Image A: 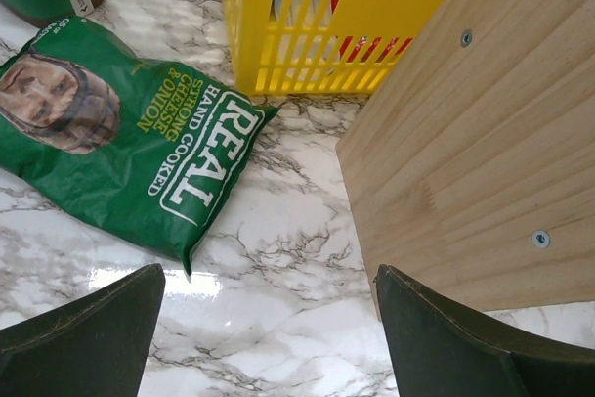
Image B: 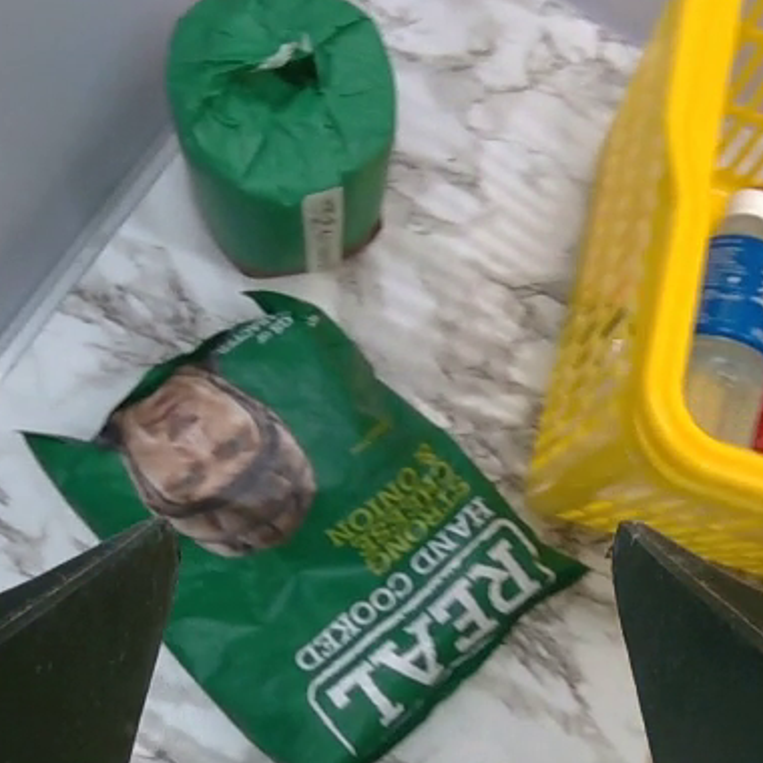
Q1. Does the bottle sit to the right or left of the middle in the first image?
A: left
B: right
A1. A: left

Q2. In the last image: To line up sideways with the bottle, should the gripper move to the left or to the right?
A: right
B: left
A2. A: right

